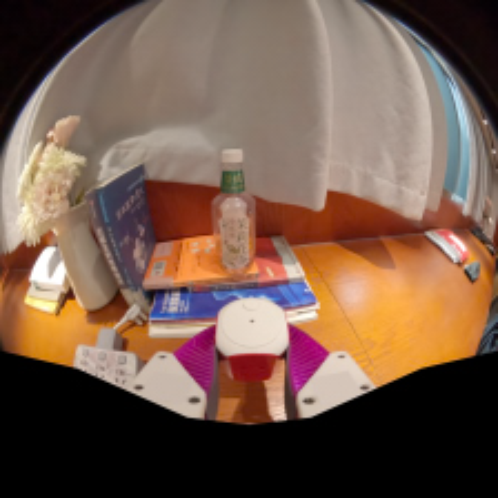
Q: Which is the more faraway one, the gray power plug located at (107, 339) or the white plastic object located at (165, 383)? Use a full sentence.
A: Of the gray power plug located at (107, 339) and the white plastic object located at (165, 383), the one farther from the camera is the gray power plug.
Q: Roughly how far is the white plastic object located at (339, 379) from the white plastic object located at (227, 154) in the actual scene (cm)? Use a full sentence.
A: Between the white plastic object located at (339, 379) and the white plastic object located at (227, 154), the distance is 27.1 centimeters.
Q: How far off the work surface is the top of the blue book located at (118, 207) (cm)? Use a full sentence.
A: Measured up from the work surface, the highest point of the blue book located at (118, 207) is at 23.6 centimeters.
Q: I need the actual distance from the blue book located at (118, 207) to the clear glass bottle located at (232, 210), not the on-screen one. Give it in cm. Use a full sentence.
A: The actual distance between the blue book located at (118, 207) and the clear glass bottle located at (232, 210) is close to 17.4 centimeters.
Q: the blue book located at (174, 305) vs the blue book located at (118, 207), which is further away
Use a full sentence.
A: As for the blue book located at (174, 305) and the blue book located at (118, 207), the farther away is the blue book located at (174, 305).
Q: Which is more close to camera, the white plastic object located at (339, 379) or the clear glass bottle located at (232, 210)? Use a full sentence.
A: Depth-wise, of the white plastic object located at (339, 379) and the clear glass bottle located at (232, 210), the nearer is the white plastic object.
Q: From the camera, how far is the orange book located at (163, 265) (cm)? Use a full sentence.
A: The depth of the orange book located at (163, 265) is 35.3 centimeters.
